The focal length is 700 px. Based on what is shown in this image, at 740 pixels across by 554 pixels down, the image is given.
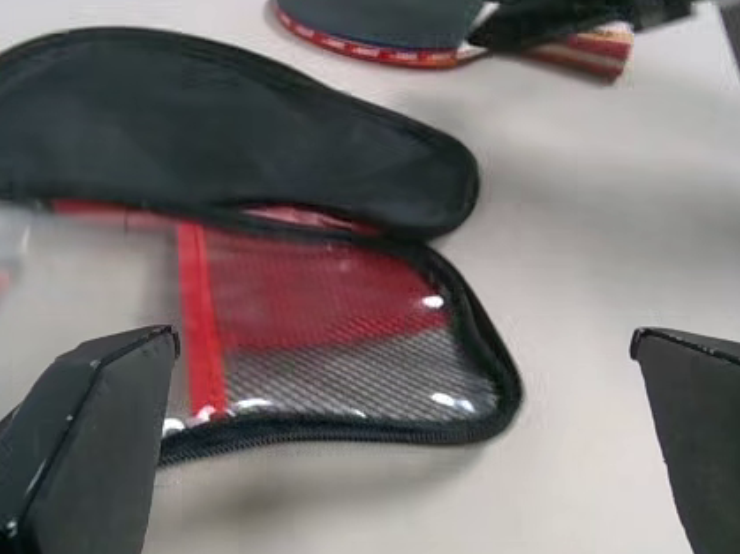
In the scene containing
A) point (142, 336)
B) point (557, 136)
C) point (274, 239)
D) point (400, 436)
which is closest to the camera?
point (142, 336)

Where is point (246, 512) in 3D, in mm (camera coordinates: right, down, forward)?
(-37, 71, 208)

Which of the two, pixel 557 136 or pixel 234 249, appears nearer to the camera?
pixel 234 249

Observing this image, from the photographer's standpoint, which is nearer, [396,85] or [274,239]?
[274,239]

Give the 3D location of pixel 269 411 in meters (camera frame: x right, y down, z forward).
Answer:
(-0.030, 0.040, 0.206)

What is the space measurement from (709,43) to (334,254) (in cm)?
36.8

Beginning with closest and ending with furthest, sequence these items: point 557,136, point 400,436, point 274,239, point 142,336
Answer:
point 142,336 < point 400,436 < point 274,239 < point 557,136

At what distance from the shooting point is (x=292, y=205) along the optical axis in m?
0.308

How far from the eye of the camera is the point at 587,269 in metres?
0.312

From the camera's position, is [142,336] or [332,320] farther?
[332,320]

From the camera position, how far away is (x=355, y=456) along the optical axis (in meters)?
0.228

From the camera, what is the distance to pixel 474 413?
0.231 meters

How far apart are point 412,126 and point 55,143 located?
0.590ft

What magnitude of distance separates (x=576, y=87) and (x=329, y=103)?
0.158 meters

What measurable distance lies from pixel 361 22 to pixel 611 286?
24.7 cm

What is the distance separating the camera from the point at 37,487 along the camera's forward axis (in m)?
0.060

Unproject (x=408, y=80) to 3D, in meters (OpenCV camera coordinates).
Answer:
(0.023, -0.118, 0.421)

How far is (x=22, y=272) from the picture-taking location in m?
0.268

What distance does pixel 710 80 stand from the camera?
46.0cm

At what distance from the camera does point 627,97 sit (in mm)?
431

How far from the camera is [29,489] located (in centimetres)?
6.0

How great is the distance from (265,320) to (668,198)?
223 mm

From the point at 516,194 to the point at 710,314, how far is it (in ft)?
0.341
